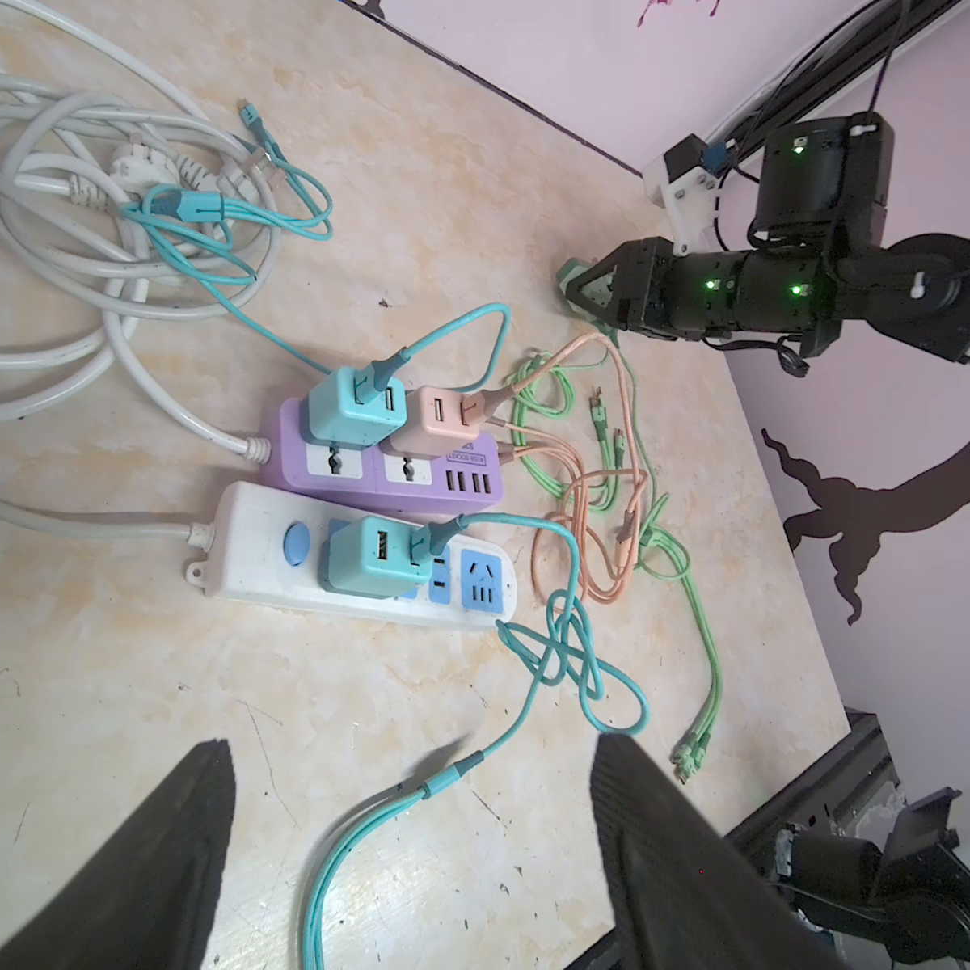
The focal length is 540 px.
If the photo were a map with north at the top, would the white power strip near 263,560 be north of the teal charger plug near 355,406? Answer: no
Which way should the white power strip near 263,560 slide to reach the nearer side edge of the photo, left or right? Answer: left
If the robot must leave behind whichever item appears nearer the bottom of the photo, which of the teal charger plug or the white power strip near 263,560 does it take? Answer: the teal charger plug
